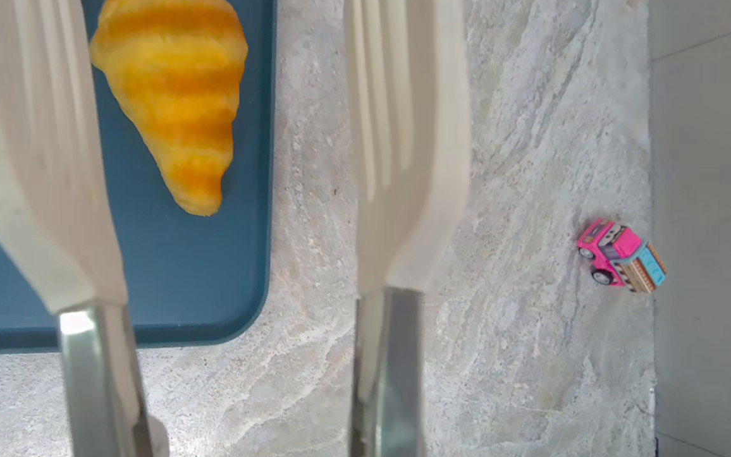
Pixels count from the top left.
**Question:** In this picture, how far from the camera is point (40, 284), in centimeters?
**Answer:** 5.2

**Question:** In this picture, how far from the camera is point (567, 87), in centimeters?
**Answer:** 38.6

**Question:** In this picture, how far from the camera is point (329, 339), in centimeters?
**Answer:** 28.5

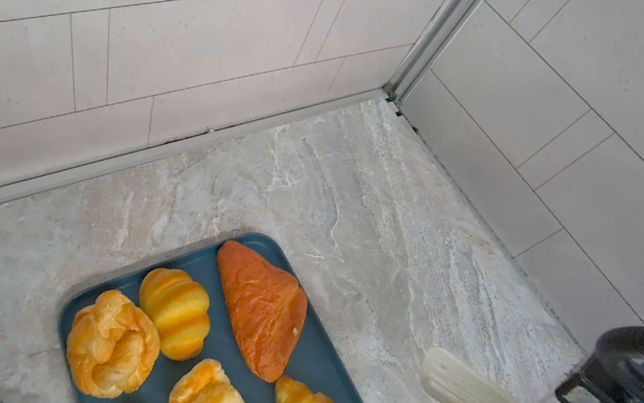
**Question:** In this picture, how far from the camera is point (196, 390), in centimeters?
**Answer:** 40.2

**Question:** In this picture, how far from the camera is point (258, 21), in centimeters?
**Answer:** 52.9

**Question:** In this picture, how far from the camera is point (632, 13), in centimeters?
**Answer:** 61.2

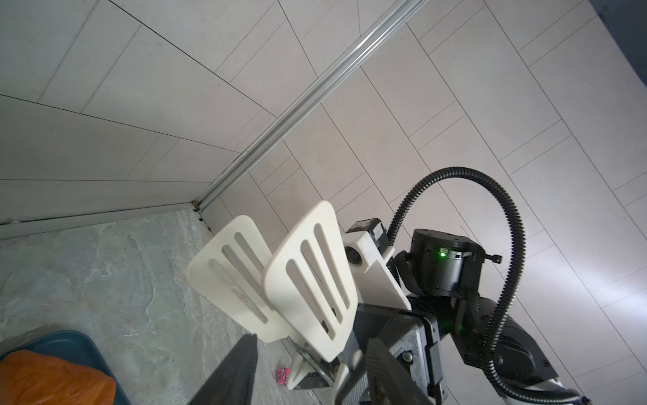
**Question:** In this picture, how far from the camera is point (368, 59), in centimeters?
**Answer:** 52.9

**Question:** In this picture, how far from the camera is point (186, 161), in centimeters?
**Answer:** 48.8

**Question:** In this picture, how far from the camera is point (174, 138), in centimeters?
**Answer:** 40.6

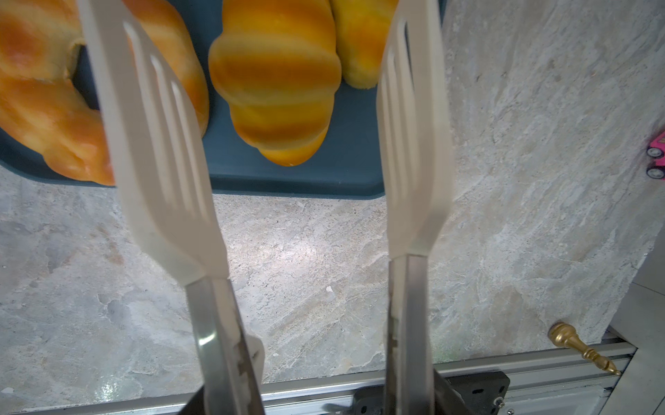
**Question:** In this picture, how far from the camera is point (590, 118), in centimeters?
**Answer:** 20.6

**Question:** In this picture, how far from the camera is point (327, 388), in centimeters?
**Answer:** 25.2

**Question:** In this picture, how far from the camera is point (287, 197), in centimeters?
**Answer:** 18.3

